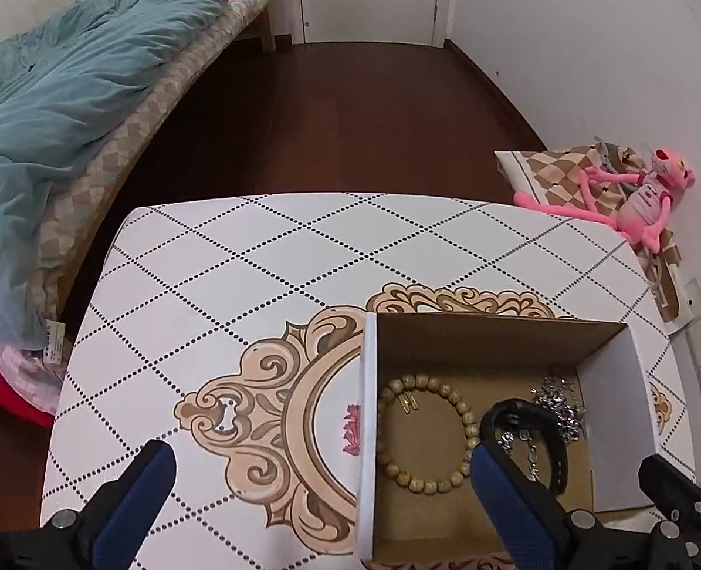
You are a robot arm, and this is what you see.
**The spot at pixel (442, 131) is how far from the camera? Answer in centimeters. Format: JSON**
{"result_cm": 125.1}

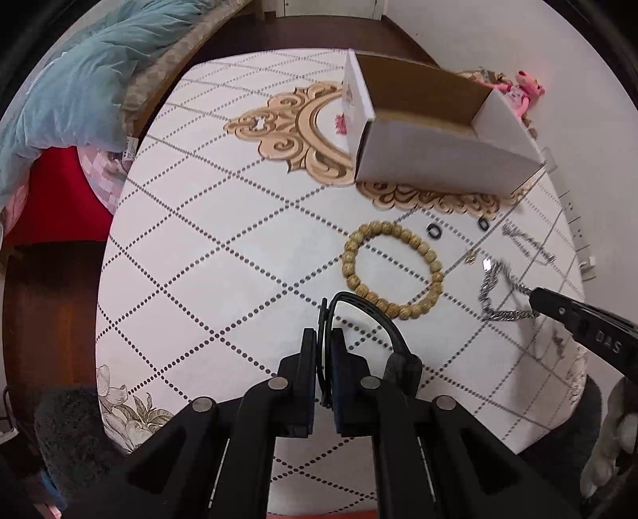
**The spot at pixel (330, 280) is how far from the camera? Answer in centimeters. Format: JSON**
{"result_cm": 18.5}

